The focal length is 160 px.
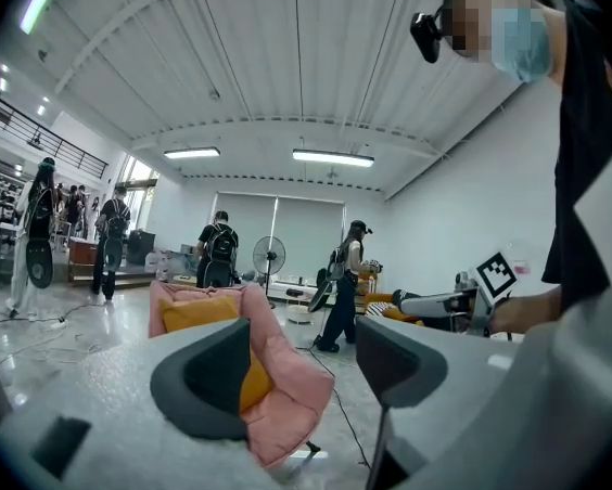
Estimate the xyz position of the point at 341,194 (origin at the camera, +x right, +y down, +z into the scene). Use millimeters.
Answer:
(890, -1272, 3964)

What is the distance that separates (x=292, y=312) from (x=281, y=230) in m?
2.11

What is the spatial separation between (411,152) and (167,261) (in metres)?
5.35

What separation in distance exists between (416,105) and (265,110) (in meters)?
1.89

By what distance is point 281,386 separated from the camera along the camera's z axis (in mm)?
615

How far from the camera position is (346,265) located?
5.993 ft

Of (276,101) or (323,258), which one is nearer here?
(276,101)

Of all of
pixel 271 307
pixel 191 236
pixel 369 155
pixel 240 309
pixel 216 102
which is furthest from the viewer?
pixel 191 236

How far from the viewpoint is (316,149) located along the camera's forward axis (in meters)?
2.54

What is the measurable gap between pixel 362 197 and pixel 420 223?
1681 mm

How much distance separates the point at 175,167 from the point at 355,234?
15.417ft

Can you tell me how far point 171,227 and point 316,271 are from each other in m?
4.26

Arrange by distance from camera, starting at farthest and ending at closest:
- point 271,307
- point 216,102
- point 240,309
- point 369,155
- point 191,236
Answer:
1. point 191,236
2. point 271,307
3. point 369,155
4. point 216,102
5. point 240,309

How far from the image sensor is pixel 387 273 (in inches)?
145.83

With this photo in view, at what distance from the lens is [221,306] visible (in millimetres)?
706

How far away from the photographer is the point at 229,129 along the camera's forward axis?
1989 mm

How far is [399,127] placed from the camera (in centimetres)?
175.4

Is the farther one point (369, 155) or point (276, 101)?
point (369, 155)

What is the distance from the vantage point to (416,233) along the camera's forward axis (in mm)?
2754

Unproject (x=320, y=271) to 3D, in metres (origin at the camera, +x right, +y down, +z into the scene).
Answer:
(0.353, 0.645, 3.919)

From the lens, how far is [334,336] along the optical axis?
177.8 centimetres

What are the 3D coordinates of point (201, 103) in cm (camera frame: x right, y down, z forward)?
(-142.2, -190.6, 154.7)

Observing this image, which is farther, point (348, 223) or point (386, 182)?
point (348, 223)
